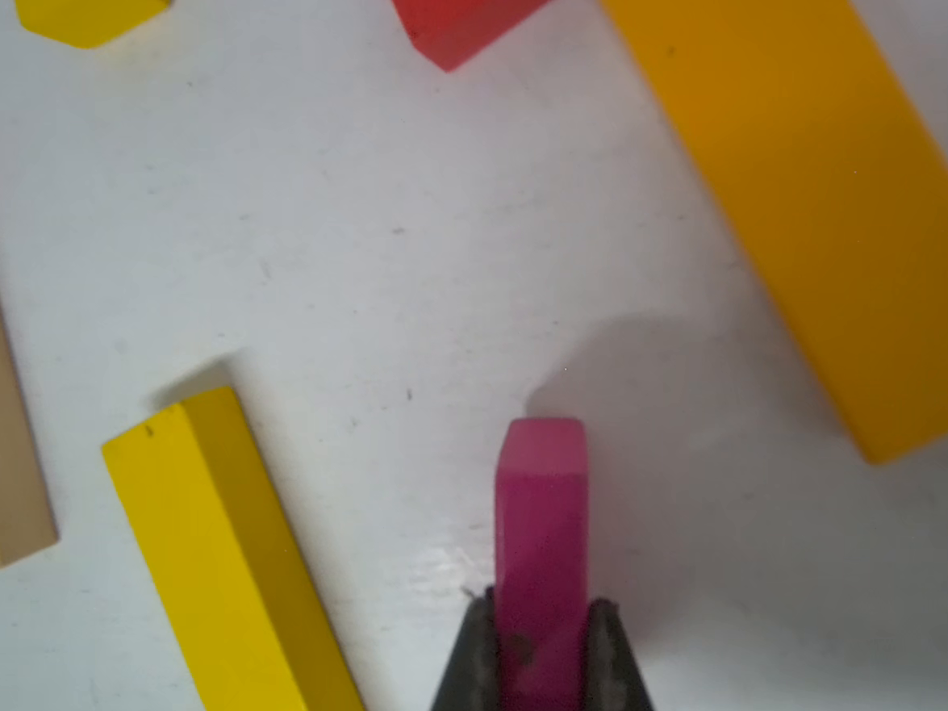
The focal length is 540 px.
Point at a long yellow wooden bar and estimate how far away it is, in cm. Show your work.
Pixel: (231, 593)
Edges: (176, 636), (312, 579)
Apparent size = sqrt((312 - 176)^2 + (636 - 579)^2) = 147 px
Real size ≈ 3.2 cm
Depth = focal length * real size / apparent size = 540 * 3.2 / 147 = 11.8 cm
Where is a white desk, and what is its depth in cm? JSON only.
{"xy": [345, 241], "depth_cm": 11.8}
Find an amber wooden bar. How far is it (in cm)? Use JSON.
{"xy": [824, 148], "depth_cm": 8.2}
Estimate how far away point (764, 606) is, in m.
0.105
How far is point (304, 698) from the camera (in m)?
0.119
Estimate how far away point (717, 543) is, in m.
0.106
